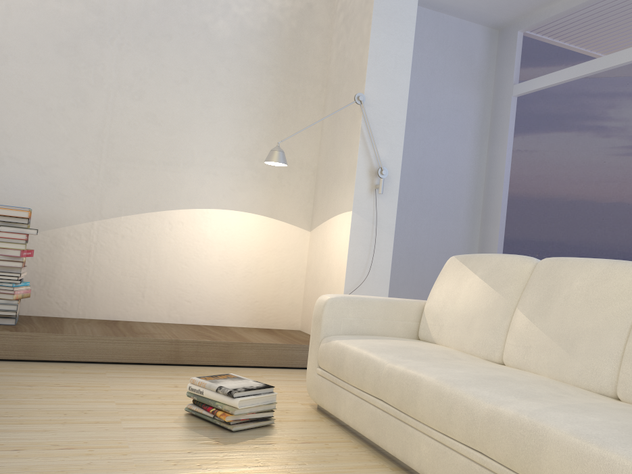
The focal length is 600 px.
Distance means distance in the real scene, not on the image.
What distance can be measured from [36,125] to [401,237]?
379 centimetres

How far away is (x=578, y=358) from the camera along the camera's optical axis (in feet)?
7.20

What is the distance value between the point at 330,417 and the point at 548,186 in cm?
782

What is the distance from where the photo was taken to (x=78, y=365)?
3.38 m

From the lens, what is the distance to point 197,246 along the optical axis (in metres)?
4.40

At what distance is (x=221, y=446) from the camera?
2.26 meters

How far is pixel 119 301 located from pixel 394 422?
256 cm

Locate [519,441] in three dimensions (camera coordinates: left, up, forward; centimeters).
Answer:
(-56, -57, 166)

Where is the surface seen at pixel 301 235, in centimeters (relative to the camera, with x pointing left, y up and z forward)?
(11, 1, 472)

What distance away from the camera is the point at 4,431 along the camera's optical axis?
2.17 metres

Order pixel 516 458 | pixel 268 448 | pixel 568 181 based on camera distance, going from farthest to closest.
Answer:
pixel 568 181 > pixel 268 448 > pixel 516 458

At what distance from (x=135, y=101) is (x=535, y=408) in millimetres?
3449

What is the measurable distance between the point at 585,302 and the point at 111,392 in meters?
2.14

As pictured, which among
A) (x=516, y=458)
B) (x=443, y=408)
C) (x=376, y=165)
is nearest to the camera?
(x=516, y=458)

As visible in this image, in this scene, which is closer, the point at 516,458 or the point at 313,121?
the point at 516,458

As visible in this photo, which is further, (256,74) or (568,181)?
(568,181)

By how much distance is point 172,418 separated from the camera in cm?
255

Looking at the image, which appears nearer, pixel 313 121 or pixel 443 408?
pixel 443 408

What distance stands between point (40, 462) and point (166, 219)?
8.36 ft

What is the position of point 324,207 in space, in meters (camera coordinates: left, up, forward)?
(-0.07, 0.22, 4.54)

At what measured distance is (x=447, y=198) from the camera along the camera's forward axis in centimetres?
668

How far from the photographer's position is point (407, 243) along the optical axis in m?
6.48

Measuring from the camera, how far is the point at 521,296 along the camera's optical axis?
2617 mm
